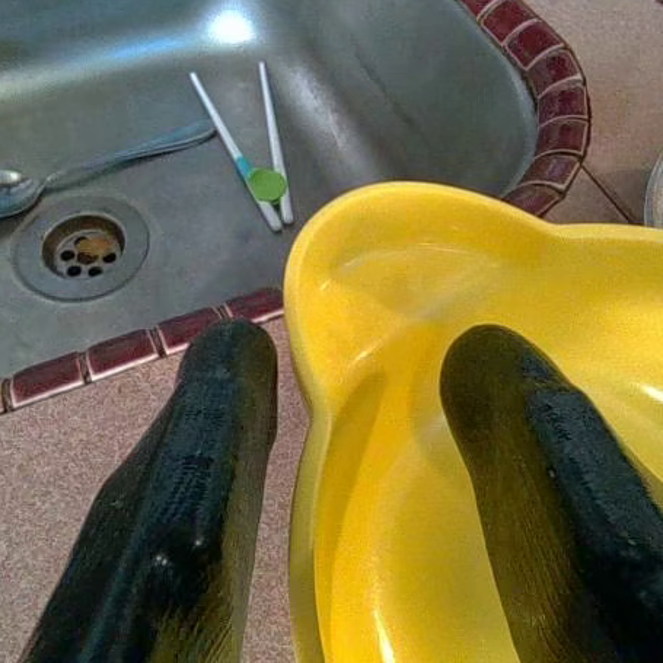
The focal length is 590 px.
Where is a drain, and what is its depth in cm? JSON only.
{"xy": [82, 246], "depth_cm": 36.9}
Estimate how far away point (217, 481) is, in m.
0.06
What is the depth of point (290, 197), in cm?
39.0
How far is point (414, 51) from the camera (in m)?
0.31
